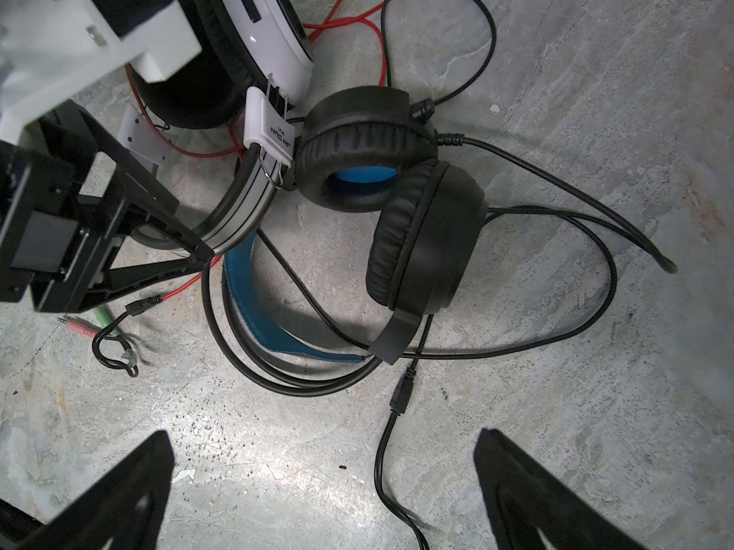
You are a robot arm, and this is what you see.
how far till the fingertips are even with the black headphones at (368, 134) 14.1 cm
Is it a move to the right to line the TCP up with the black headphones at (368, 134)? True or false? True
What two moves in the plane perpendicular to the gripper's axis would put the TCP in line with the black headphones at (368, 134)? 2.9 cm right, 7.2 cm up
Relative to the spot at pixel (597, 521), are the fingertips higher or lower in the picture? Higher
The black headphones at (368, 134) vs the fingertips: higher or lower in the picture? Higher
